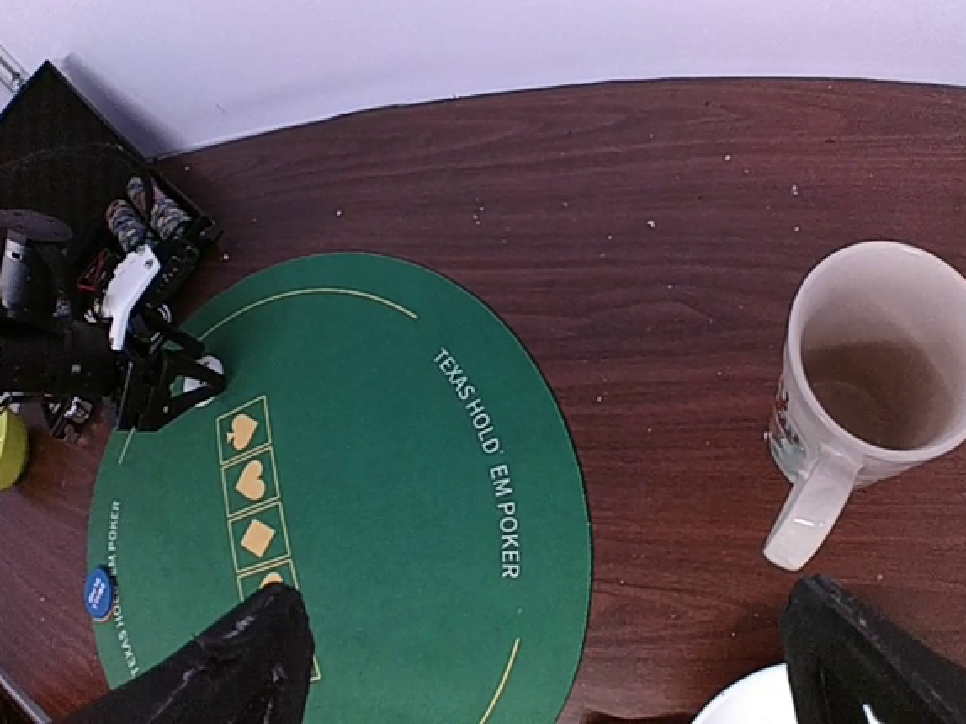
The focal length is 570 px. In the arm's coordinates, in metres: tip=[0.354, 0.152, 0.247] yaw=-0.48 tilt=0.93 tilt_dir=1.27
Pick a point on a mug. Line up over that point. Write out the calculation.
Mug: pixel (887, 383)
Spot straight below the gripper: (645, 604)
Offset right in the image ~ 0.146 m
Offset up in the image ~ 0.100 m
Image right, in the arm's axes = (cos(yaw), sin(yaw)) = (cos(-0.48), sin(-0.48)) = (0.887, -0.462)
Image up, in the arm's axes = (-sin(yaw), cos(yaw)) = (0.462, 0.887)
Move = offset right * image right + offset up * image up = 0.146 * (0.887, -0.462) + 0.100 * (0.462, 0.887) = (0.176, 0.021) m
New position = tip + move = (0.354, 0.152) + (0.176, 0.021) = (0.530, 0.173) m
Distance to move = sqrt(0.176**2 + 0.021**2) = 0.177 m
Already lined up (within 0.02 m)? 0.177 >= 0.02, so no
